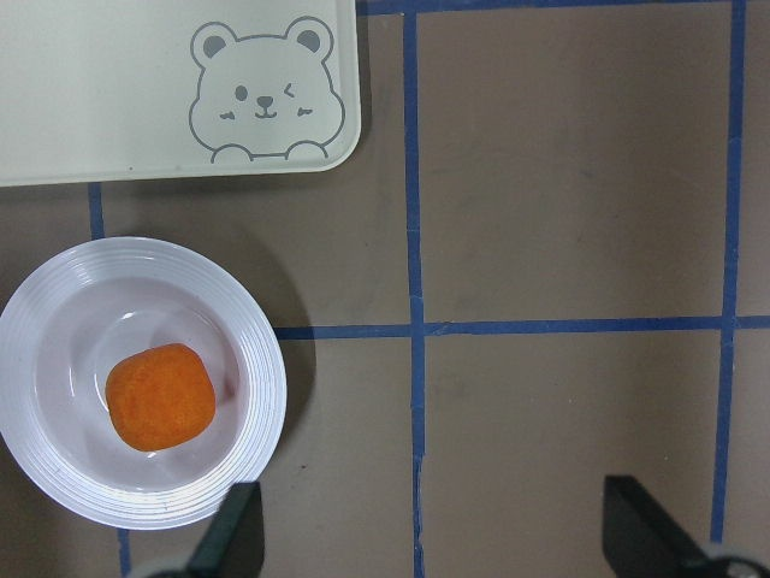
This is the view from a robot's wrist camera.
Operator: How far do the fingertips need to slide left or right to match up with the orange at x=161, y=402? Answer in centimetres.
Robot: Left by 16.4 centimetres
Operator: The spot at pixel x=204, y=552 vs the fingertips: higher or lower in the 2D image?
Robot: Lower
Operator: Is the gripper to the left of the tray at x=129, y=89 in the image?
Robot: No
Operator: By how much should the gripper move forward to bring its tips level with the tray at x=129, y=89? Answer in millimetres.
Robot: About 274 millimetres
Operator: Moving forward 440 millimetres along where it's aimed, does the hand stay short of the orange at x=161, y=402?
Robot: No
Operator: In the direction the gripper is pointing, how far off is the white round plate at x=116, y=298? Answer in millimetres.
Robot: About 261 millimetres
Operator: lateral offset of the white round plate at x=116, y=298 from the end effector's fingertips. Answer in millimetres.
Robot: Left by 215 millimetres
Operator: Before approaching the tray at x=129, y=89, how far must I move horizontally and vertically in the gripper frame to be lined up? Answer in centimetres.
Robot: Left by 20.4 centimetres / up by 17.6 centimetres
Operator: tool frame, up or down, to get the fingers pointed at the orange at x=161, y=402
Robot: Down
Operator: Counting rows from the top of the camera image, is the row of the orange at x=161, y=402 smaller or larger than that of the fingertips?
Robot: Smaller
